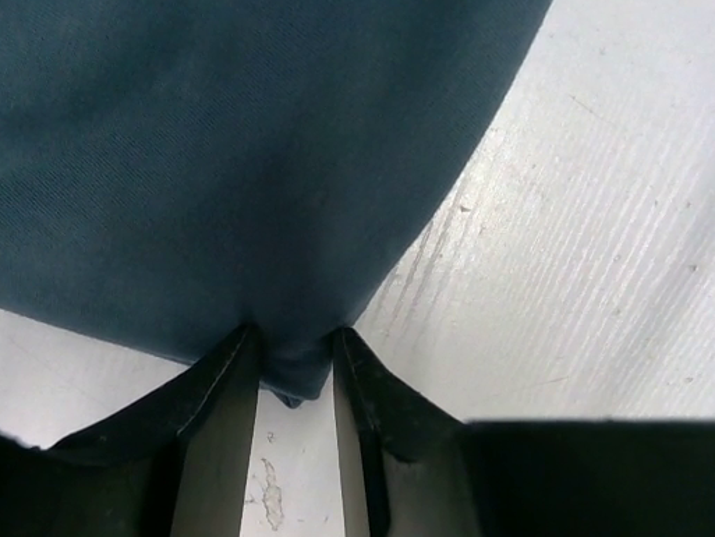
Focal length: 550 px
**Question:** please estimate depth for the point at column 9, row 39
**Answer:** Close to 4.2 inches.

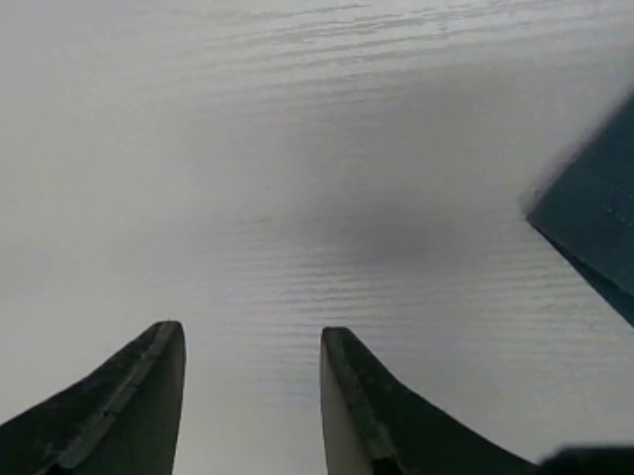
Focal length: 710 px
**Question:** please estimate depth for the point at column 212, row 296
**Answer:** Close to 9.4 inches.

